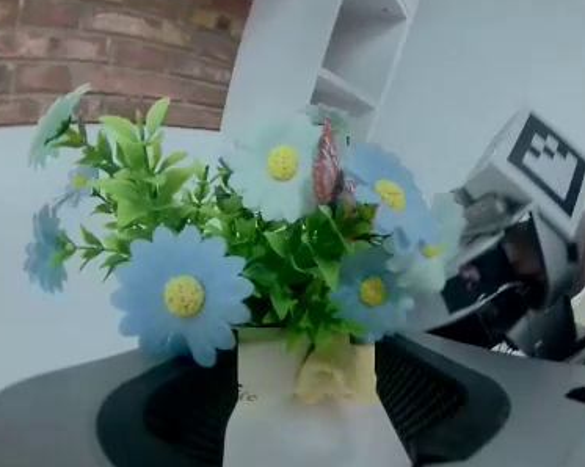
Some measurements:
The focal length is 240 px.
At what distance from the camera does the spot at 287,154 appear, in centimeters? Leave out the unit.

8

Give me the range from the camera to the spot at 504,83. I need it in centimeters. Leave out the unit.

35

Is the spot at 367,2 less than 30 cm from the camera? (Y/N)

N

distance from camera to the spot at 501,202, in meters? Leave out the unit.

0.11

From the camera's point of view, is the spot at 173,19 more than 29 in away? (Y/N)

N

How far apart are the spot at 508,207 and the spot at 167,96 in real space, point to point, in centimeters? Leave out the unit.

62

